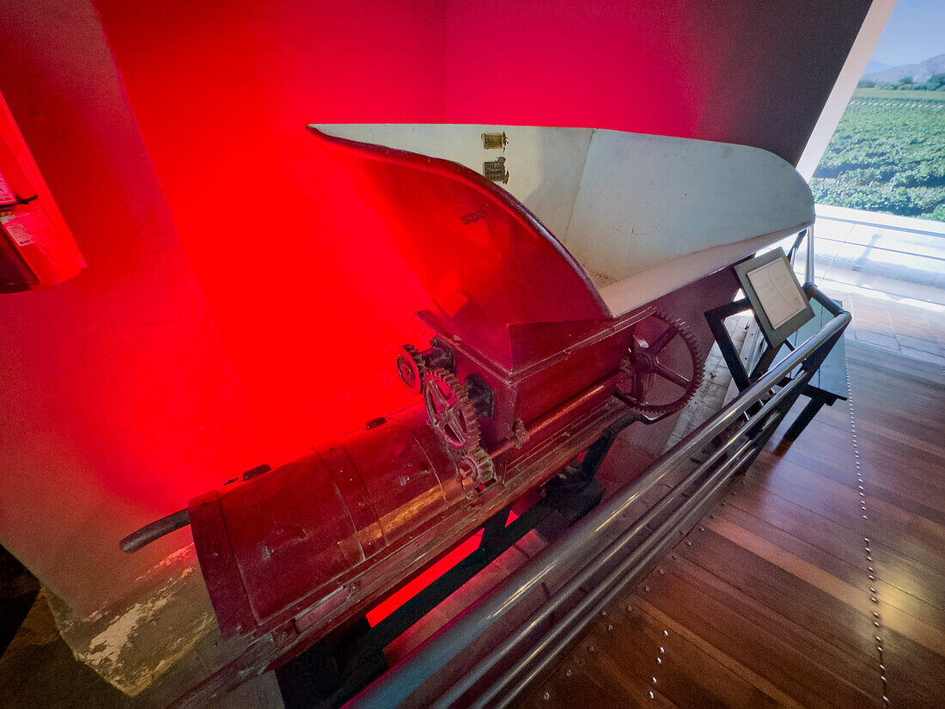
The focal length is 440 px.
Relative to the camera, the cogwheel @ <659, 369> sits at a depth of 138 cm.
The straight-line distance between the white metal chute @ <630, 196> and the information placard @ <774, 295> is 57 cm.
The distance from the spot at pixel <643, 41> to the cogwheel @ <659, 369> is 101 cm.
